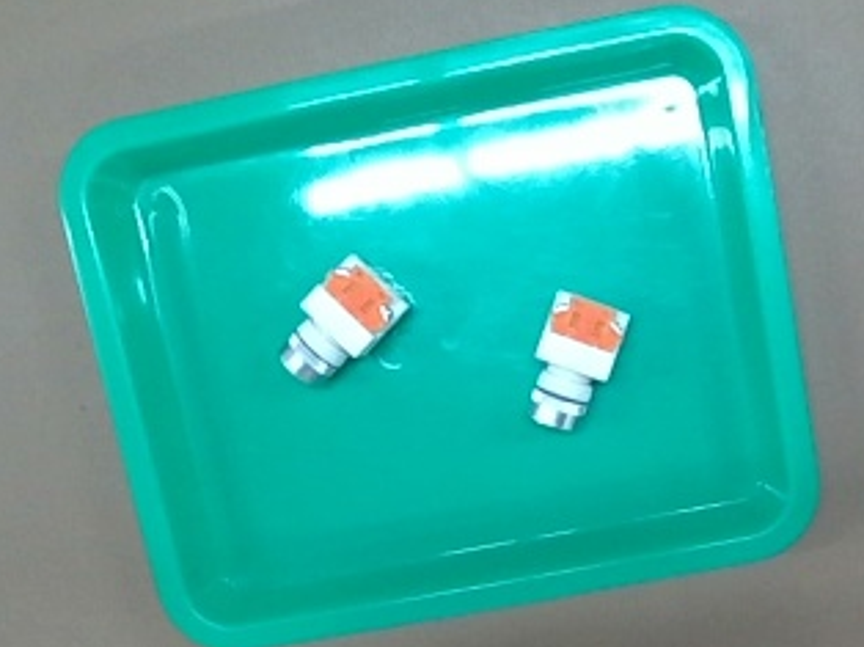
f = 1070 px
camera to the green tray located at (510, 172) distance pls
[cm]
52.2
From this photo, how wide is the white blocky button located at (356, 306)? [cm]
3.7
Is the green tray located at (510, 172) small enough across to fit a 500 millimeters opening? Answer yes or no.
yes
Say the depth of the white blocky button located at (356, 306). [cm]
49.6
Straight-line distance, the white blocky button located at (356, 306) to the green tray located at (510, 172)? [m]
0.102
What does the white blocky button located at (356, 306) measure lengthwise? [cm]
6.5
